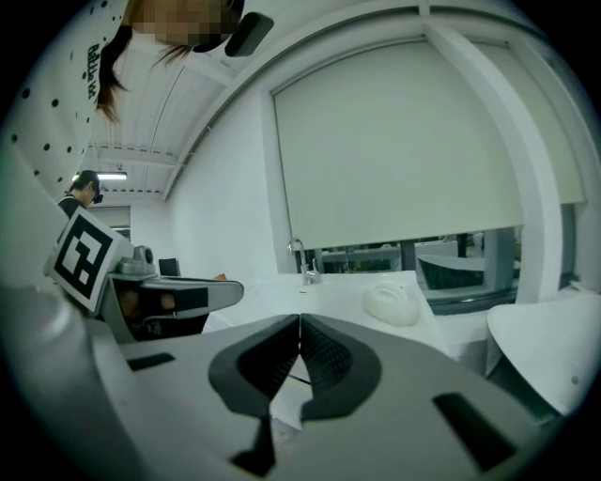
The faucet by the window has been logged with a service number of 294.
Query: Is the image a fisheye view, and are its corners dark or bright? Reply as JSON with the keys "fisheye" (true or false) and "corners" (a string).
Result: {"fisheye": true, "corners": "dark"}
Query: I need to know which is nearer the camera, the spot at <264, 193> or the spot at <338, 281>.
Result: The spot at <338, 281>
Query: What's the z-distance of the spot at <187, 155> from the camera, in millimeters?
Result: 1790 mm
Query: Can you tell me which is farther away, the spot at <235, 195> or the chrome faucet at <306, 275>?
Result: The spot at <235, 195>
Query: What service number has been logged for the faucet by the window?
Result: It is 294.
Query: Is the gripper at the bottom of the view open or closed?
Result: The gripper is closed, with its finger tips meeting.
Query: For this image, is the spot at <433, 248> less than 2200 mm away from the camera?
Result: Yes
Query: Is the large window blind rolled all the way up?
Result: No, it is mostly down.
